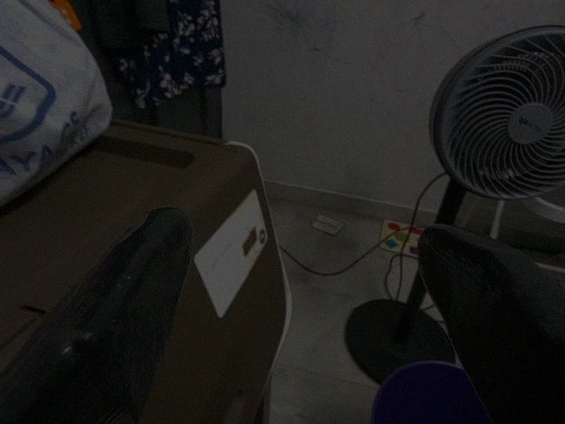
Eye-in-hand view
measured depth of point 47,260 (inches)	8
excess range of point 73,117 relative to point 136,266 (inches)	7
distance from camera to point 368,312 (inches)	41
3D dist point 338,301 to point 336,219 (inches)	17
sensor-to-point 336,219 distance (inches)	56
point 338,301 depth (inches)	43
